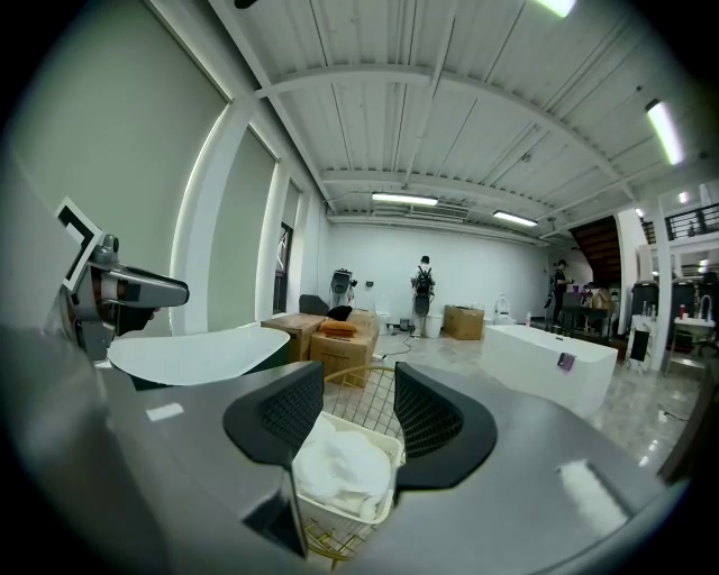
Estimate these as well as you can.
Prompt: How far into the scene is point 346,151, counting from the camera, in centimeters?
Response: 203.4 cm

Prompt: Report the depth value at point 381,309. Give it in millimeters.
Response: 3707 mm

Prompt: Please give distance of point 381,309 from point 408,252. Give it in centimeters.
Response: 148.2 cm

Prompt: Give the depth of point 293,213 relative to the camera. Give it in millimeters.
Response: 2552 mm

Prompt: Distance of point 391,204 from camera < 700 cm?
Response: yes

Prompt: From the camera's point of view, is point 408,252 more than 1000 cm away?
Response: no

